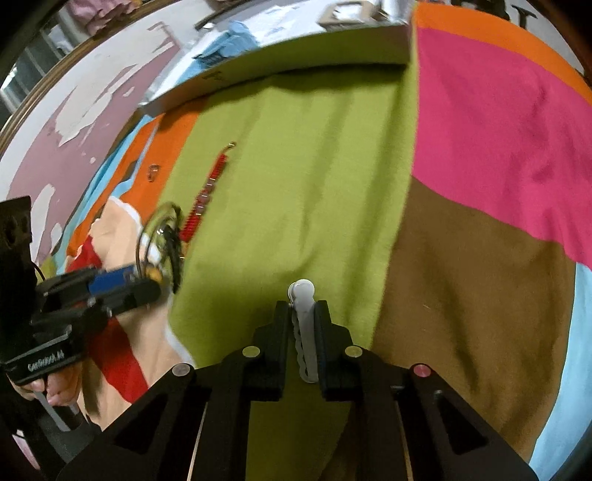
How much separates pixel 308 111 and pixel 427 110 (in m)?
0.079

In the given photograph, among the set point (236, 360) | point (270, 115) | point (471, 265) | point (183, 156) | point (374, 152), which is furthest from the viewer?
point (183, 156)

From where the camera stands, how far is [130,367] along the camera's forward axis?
0.427 feet

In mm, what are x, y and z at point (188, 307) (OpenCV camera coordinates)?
(-67, 35, 125)

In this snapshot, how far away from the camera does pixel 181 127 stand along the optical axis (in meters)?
0.195

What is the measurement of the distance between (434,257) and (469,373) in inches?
2.52

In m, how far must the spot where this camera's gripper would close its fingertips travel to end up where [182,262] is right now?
0.084

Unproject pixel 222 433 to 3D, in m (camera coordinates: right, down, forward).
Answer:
(-0.019, 0.046, 0.041)

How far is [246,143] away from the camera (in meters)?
0.143

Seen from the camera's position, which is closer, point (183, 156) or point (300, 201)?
point (300, 201)

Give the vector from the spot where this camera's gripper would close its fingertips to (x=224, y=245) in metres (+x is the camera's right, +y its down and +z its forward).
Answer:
(-0.046, -0.039, 0.003)

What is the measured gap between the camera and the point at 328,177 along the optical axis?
127mm

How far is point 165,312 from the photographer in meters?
0.135

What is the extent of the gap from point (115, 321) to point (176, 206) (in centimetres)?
12.2

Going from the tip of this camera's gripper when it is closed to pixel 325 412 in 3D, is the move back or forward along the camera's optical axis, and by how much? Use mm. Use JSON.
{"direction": "back", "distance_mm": 41}

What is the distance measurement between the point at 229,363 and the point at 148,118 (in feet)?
3.019

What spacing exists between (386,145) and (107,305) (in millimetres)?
185

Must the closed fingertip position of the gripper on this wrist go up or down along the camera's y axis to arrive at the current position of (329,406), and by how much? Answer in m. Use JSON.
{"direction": "down", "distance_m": 0.038}

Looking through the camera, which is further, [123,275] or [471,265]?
[123,275]

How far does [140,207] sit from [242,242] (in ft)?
0.487

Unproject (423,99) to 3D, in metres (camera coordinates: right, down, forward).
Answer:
(0.080, -0.096, 0.105)

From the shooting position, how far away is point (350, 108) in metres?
0.125

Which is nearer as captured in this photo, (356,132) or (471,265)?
(471,265)

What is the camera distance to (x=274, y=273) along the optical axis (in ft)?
0.402

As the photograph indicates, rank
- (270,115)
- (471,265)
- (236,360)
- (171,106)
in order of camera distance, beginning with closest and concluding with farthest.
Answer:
(236,360), (471,265), (270,115), (171,106)

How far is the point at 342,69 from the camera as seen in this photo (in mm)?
126

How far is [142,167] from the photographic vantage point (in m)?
0.249
